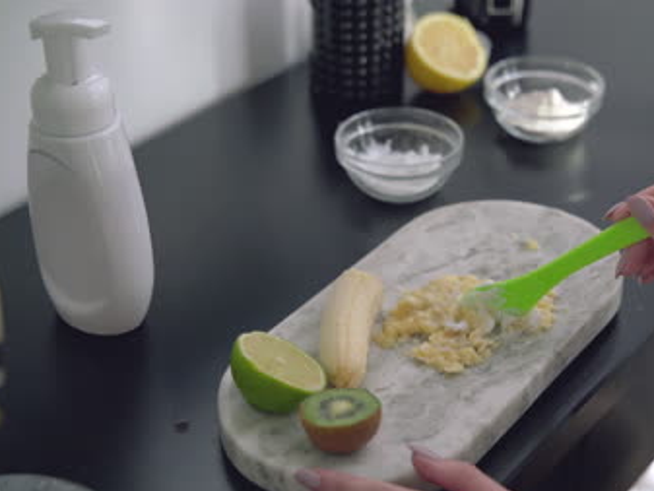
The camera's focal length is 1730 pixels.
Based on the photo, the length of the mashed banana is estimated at 4.0 inches.
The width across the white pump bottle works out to 2.4 inches.
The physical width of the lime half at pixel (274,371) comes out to 2.0 inches.
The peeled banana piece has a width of 1.1 inches.
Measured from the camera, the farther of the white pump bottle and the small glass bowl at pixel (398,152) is the small glass bowl.
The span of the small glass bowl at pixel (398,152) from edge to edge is 3.5 inches.
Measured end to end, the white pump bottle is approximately 7.1 inches.
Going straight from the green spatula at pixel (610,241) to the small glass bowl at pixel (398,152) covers 9.8 inches.
